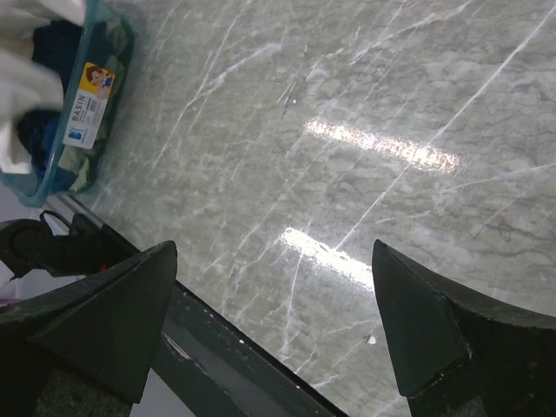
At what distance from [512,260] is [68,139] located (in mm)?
564

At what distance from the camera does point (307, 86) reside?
353mm

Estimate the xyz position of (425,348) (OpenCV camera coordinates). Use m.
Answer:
(0.038, 0.038, 0.091)

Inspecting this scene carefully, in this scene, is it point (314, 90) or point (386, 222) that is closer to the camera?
point (386, 222)

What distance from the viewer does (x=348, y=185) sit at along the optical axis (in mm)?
319

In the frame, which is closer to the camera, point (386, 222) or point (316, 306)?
point (386, 222)

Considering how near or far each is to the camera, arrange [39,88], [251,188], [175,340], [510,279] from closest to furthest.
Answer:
[510,279] → [251,188] → [175,340] → [39,88]

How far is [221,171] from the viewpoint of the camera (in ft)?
1.358

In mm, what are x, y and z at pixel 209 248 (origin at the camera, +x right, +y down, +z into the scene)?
(-91, 51, 415)

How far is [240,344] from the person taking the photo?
37.7 cm

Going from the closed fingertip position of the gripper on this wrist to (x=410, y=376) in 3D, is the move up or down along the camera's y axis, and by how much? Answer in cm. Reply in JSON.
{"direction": "down", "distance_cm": 3.3}

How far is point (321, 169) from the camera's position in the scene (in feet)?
1.104

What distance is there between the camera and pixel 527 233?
23.9 centimetres

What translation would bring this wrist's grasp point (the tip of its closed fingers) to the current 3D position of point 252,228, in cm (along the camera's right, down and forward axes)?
(-3.1, 0.5, 23.2)

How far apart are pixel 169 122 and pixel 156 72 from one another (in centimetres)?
9.0

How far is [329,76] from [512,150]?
17.6 cm

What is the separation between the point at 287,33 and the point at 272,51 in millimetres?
26

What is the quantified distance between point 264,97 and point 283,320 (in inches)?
9.53

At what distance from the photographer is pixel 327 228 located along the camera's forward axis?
32.9 centimetres

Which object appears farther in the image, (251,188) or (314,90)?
(251,188)

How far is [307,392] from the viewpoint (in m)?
0.327

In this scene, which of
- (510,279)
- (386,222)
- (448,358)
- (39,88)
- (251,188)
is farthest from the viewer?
(39,88)

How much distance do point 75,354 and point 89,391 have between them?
0.044 ft

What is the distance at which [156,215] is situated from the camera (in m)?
0.479

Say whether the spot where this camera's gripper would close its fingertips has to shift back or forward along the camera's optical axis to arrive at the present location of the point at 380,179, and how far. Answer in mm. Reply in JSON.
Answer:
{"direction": "forward", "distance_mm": 153}

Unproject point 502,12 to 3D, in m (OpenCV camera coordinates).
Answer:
(0.167, -0.149, 0.258)

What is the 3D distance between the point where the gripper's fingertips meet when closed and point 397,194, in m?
0.179
